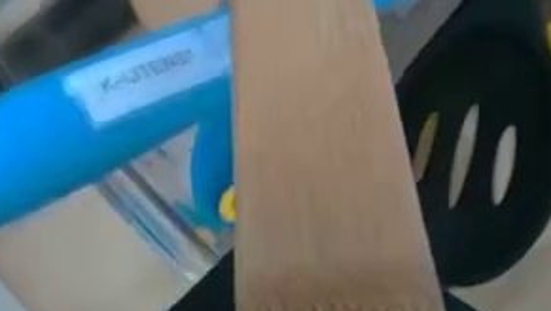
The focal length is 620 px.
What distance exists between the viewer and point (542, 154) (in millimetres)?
177

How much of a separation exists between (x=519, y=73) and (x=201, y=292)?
129mm

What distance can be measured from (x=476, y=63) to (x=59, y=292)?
0.524ft

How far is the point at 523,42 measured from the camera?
173mm

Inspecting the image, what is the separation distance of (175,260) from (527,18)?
13.8 centimetres

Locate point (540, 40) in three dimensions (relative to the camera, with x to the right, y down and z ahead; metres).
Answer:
(0.073, -0.032, 0.172)

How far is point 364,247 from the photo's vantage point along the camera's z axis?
0.231ft

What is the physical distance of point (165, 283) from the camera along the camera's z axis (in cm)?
21.6

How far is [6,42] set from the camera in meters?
0.23

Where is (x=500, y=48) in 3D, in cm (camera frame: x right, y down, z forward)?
(6.3, -3.0, 17.6)

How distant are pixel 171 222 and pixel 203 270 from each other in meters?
0.02

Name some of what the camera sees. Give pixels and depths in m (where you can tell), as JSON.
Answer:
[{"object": "blue silicone spoon", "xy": [101, 103]}, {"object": "black slotted spoon", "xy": [491, 143], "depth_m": 0.185}, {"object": "wooden spatula", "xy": [330, 198]}]

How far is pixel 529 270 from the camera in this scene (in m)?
0.21

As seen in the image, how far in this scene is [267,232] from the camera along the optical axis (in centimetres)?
7.1

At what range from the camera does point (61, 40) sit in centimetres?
23.0
